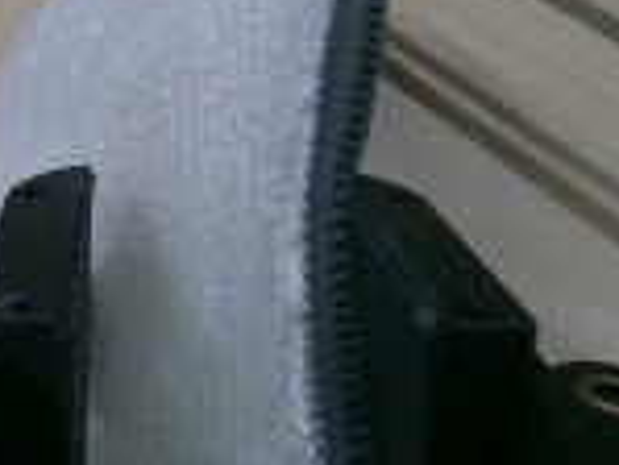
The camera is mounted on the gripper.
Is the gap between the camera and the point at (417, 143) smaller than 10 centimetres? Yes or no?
No
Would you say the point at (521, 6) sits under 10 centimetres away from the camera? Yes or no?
No
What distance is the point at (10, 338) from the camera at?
Approximately 7.0 centimetres
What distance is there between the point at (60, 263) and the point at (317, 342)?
Approximately 2.5 centimetres
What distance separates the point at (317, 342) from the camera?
Approximately 8.6 centimetres
